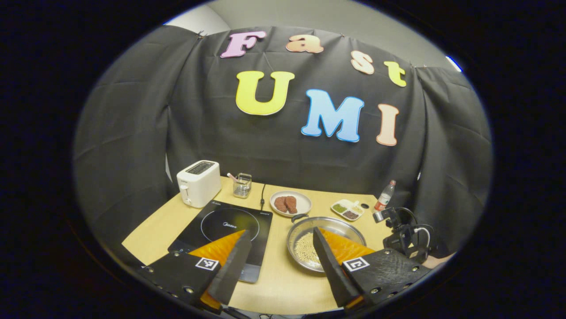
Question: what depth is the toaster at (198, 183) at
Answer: It's about 0.518 m away.

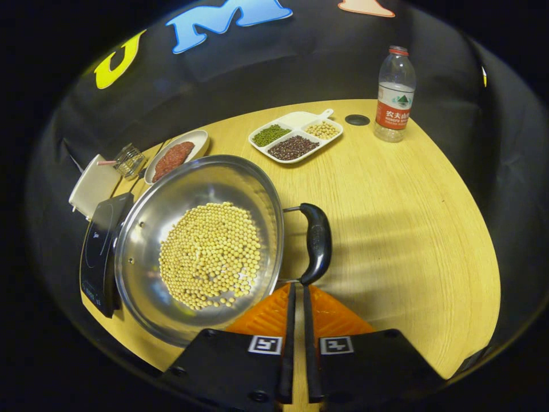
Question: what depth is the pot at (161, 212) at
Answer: It's about 0.271 m away.

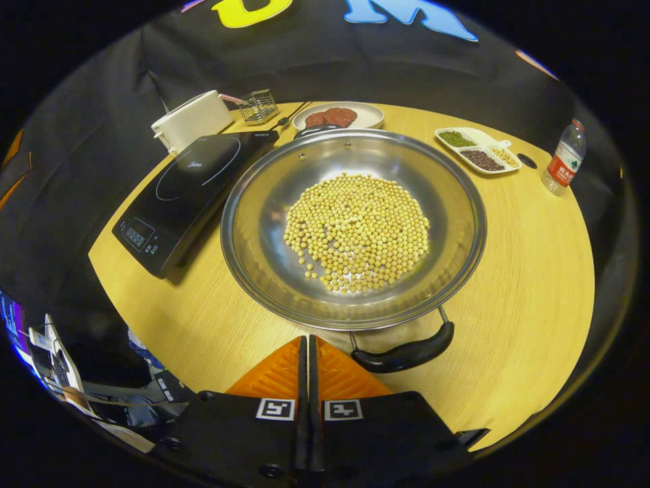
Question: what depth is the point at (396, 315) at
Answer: It's about 0.143 m away.

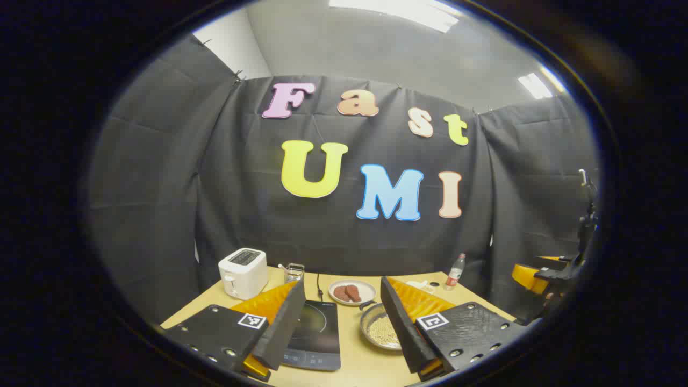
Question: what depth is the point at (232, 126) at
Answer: It's about 0.861 m away.

